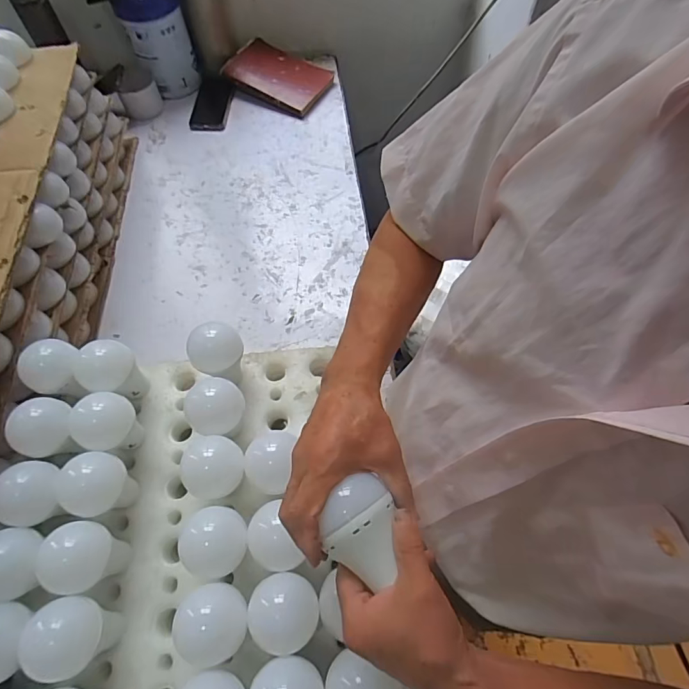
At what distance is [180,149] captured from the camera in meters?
0.91

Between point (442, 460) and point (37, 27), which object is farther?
point (37, 27)

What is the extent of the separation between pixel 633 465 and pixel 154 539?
48.6 centimetres

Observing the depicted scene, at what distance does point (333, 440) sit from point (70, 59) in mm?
821

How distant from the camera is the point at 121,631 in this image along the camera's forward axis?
467 mm

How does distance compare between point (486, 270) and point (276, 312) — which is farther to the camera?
point (276, 312)

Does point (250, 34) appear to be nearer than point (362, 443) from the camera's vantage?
No

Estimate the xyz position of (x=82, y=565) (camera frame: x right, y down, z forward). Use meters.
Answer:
(-0.257, 0.217, 0.434)

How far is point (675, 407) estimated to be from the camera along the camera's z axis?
0.20 meters

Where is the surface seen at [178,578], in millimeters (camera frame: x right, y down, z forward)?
(-186, 263, 497)

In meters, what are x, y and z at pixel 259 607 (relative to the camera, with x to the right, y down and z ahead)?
(-0.079, 0.246, 0.413)

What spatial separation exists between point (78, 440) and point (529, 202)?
0.50 metres

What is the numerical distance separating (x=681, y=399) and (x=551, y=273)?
0.09m

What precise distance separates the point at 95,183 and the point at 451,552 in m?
0.80

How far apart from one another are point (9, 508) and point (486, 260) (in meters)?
0.52

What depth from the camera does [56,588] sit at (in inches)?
16.73

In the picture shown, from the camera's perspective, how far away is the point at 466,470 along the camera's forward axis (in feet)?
1.11

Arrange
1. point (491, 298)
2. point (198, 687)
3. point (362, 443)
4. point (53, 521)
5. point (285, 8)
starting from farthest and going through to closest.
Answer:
point (285, 8), point (53, 521), point (198, 687), point (362, 443), point (491, 298)

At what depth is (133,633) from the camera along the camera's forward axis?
1.538ft

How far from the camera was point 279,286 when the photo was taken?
75.7 cm

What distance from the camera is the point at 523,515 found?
31.9 cm

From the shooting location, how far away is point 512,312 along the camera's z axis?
0.915 ft

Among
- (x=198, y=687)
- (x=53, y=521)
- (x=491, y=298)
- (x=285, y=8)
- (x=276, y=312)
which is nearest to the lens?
(x=491, y=298)
